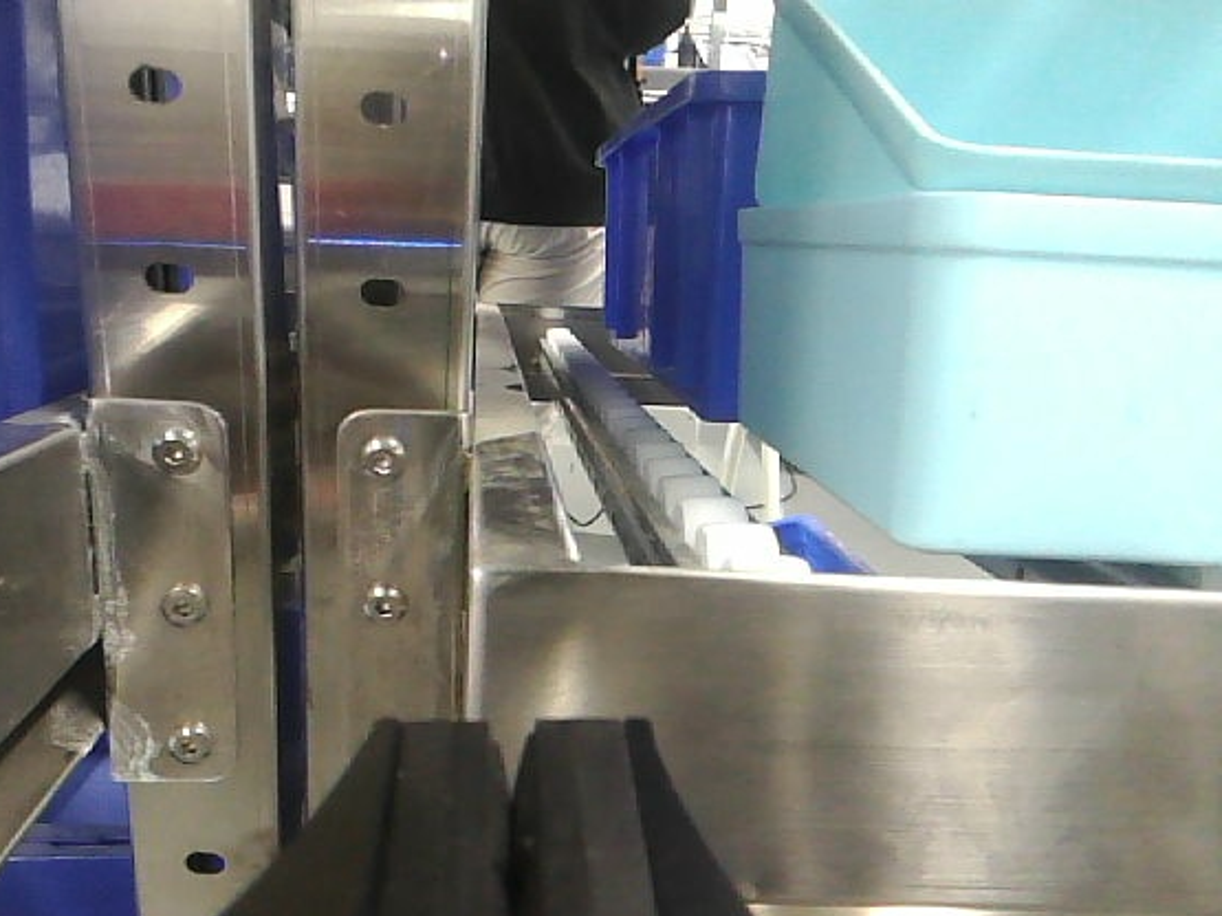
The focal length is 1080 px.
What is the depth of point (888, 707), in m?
0.219
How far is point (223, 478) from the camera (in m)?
0.316
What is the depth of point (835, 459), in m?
0.397
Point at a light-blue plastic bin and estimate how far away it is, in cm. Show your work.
Pixel: (989, 368)
Opposite edges: (980, 194), (980, 553)
Span in pixels = 553 - 194 = 359 px
Real span ≈ 10.6 cm
Depth = focal length × real span / span in pixels = 1080 × 10.6 / 359 = 31.9 cm
